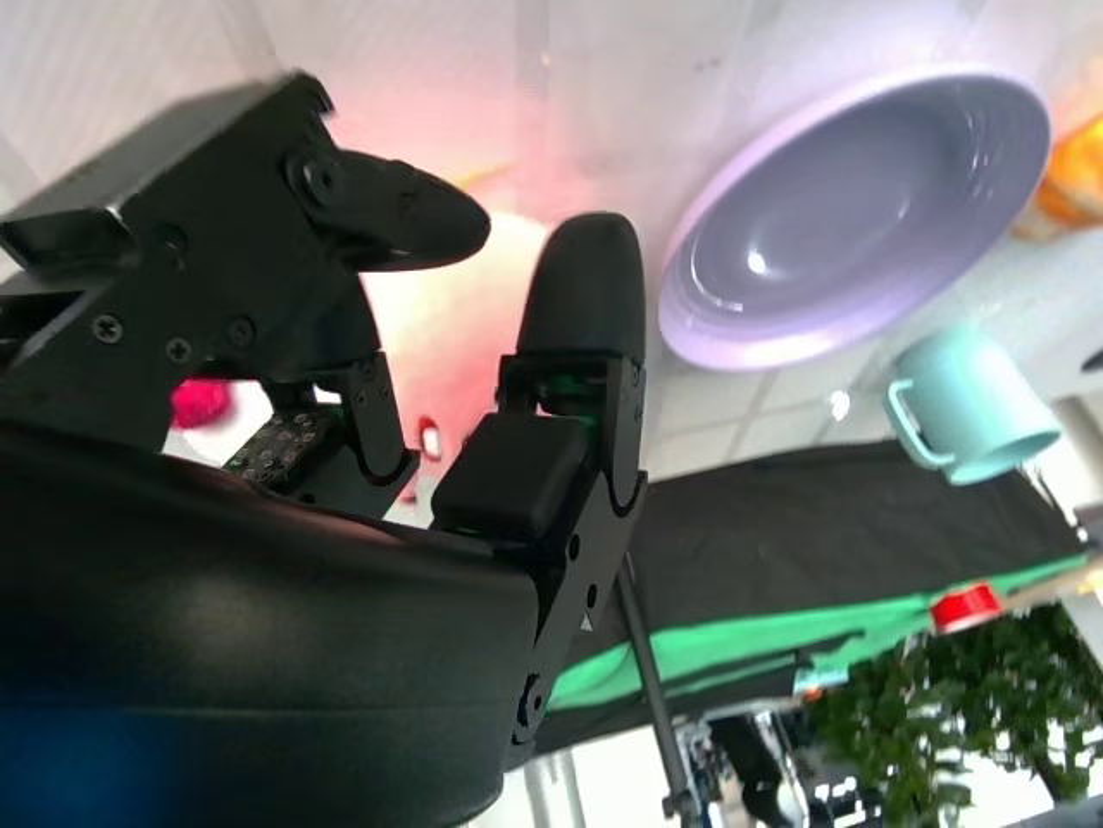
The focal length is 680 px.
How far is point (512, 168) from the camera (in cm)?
27.3
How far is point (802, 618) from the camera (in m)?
0.911
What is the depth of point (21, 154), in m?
0.214
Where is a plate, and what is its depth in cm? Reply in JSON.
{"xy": [862, 214], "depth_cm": 35.4}
